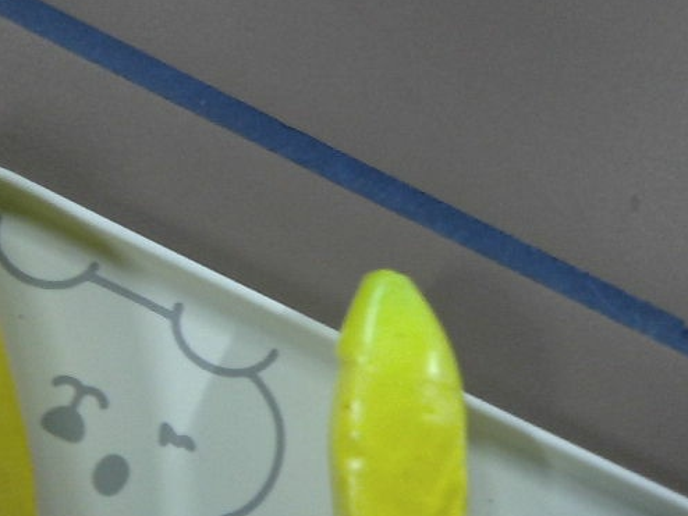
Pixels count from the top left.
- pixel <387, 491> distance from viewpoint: 0.128 metres
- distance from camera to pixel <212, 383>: 0.176 metres
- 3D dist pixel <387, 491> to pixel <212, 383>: 0.066 metres
